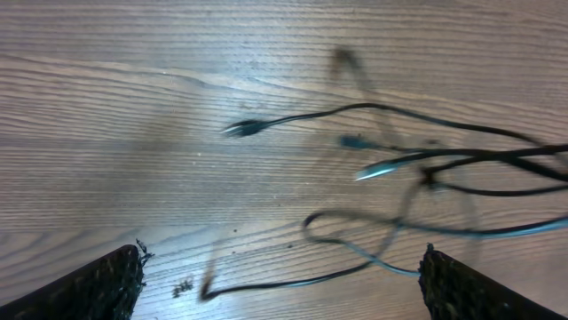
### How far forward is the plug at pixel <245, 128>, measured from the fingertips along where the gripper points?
about 22.6 centimetres

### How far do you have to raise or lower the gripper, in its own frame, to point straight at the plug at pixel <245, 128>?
down by 3.5 centimetres

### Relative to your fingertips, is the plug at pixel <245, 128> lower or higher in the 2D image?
higher

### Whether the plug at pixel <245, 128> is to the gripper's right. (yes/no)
no

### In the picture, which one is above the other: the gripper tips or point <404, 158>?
point <404, 158>

